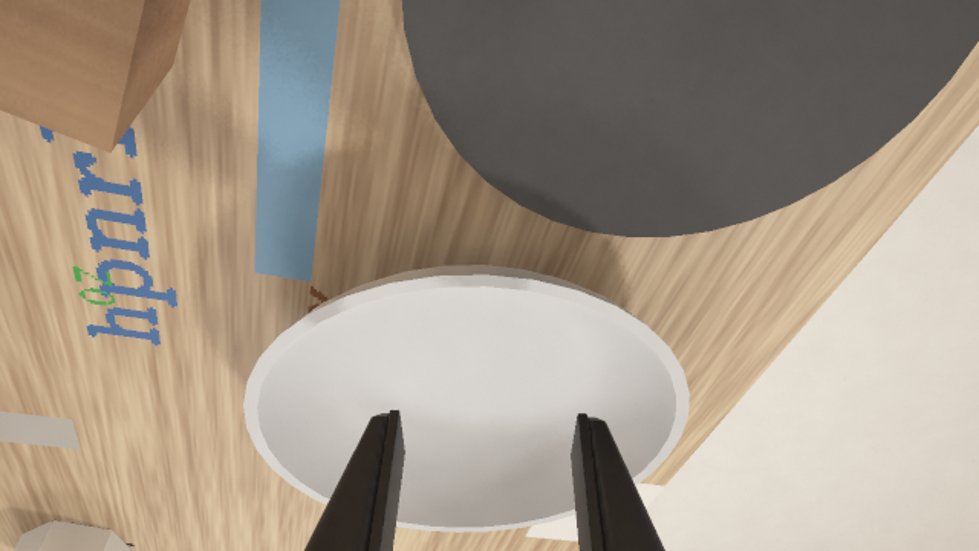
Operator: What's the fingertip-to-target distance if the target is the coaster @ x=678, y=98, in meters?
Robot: 0.069m
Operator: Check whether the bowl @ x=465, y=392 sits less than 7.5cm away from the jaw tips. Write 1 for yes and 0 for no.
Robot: 1
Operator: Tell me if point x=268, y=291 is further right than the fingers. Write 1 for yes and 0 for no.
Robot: 0
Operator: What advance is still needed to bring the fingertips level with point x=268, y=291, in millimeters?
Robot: 41mm
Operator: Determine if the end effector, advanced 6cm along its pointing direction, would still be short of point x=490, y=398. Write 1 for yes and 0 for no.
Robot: 0
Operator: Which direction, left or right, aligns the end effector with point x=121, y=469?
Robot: left
